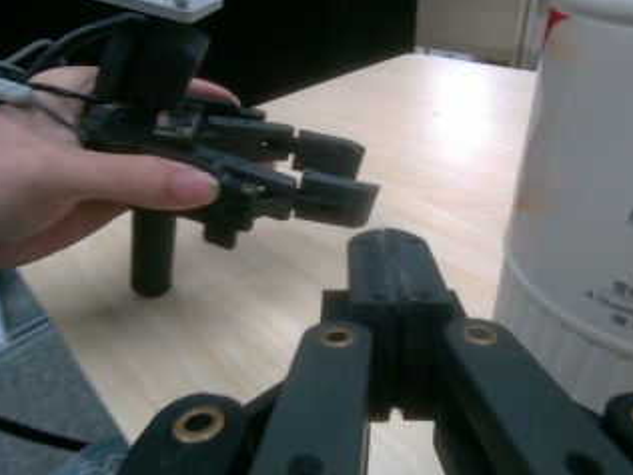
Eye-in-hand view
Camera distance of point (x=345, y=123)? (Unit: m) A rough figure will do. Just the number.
0.46
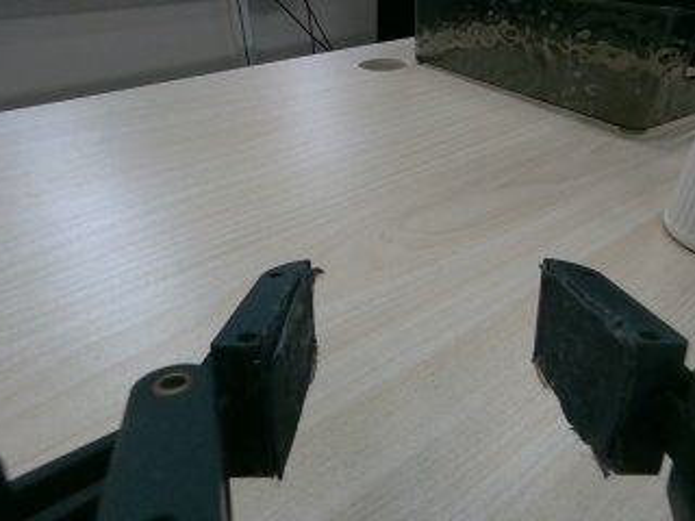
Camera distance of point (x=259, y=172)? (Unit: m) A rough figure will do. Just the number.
0.30
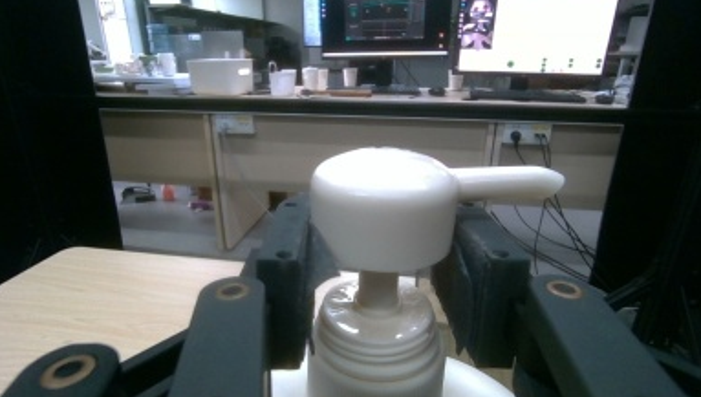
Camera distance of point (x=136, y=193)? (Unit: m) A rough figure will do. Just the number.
2.54
